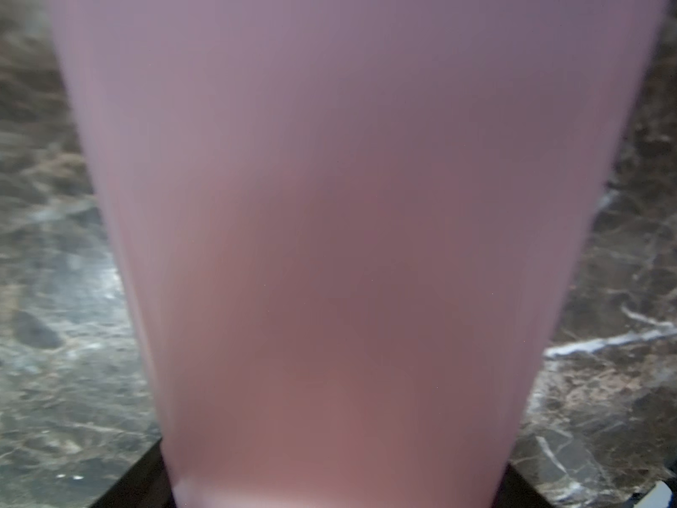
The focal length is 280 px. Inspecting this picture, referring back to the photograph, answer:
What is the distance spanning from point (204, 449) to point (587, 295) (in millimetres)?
135

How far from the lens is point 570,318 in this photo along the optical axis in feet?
0.375

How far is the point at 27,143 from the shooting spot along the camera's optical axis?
2.79 inches

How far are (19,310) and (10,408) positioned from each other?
2.25 inches

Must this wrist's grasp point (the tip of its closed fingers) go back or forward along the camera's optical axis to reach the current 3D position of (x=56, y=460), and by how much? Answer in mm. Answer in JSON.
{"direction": "forward", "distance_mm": 35}

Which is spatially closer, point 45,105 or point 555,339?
point 45,105

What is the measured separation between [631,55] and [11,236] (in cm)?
18.1

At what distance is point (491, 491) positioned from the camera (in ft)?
0.203

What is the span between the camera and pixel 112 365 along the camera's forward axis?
4.16 inches

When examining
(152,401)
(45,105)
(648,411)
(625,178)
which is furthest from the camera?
(648,411)

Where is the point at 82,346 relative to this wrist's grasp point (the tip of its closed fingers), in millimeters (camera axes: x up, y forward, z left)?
(20, 7, 91)

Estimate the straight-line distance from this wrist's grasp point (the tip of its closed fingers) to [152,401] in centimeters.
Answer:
7.8

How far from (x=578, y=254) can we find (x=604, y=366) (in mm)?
61

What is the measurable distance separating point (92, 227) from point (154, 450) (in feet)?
0.206

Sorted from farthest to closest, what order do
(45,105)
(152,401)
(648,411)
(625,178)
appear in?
1. (648,411)
2. (152,401)
3. (625,178)
4. (45,105)

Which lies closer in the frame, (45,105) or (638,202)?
(45,105)

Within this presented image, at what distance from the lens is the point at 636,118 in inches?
3.33

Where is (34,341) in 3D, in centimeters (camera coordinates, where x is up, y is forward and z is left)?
(-3.0, 9.8, 11.4)

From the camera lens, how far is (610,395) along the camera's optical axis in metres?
0.137

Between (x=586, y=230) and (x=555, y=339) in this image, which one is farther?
(x=555, y=339)

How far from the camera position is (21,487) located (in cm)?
13.7

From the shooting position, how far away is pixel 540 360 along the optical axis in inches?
4.83

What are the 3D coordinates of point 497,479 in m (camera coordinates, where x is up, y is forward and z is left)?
(-0.047, 0.065, -0.035)

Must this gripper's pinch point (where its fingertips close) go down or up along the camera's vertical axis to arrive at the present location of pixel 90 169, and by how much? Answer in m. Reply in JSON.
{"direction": "up", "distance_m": 0.075}

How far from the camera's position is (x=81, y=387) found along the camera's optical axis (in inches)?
4.31

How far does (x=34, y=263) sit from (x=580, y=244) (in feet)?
0.585

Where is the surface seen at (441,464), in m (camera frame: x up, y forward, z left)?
(-0.051, 0.075, -0.026)
